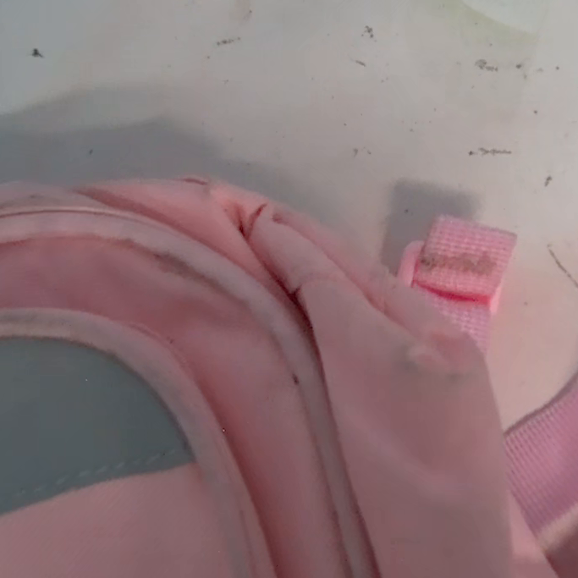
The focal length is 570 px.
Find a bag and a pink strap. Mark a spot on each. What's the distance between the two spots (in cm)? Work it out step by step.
Bag: at (34, 438), depth ≈ 12.1 cm
Pink strap: at (451, 266), depth ≈ 14.3 cm
Difference in the image plane ≈ 10.0 cm
Depth difference = 14.3 - 12.1 = 2.2 cm
Total distance = sqrt(difference in the image plane^2 + depth difference^2) = sqrt(10.0^2 + 2.2^2) = 10.2 cm
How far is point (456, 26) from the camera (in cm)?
15.1
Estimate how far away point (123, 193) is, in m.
0.132
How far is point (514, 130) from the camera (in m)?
0.150
